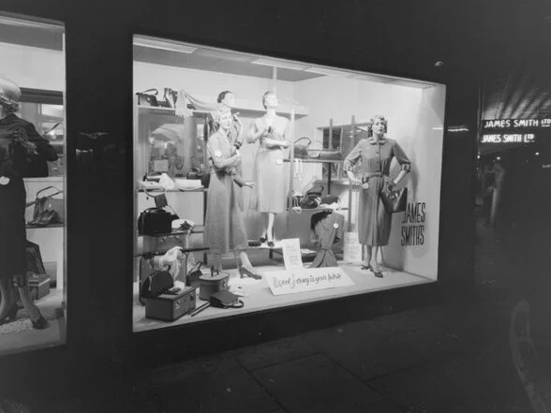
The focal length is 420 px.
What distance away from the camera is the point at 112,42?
8.02 feet

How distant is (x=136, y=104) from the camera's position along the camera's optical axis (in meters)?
3.17

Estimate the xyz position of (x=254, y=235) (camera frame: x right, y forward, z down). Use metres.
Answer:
(-0.19, 3.84, 0.26)

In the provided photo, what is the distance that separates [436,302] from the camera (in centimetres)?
393

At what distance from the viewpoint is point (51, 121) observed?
262 centimetres

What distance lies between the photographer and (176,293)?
310 centimetres

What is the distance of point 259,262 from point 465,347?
1.80m

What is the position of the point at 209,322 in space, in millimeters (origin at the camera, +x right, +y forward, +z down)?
(-471, 3012, 827)

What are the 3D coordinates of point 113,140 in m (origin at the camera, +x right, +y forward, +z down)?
(-0.95, 2.48, -0.39)

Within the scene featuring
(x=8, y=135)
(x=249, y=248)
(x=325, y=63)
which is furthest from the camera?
(x=249, y=248)

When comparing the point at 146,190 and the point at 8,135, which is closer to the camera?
the point at 8,135

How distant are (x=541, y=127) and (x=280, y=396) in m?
2.68

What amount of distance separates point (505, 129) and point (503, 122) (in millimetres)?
59

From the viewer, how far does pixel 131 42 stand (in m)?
2.51

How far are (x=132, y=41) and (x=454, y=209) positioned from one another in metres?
2.92

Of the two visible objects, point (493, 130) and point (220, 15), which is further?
point (493, 130)

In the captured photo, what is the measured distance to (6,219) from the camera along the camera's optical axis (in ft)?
8.44

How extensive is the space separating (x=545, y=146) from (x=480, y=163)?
45 centimetres

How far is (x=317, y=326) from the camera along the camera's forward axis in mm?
3361

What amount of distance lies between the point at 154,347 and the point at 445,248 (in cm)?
263

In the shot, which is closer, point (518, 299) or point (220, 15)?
point (220, 15)

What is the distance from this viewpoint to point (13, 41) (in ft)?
8.13

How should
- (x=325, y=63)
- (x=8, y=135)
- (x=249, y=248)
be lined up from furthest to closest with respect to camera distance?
(x=249, y=248)
(x=325, y=63)
(x=8, y=135)
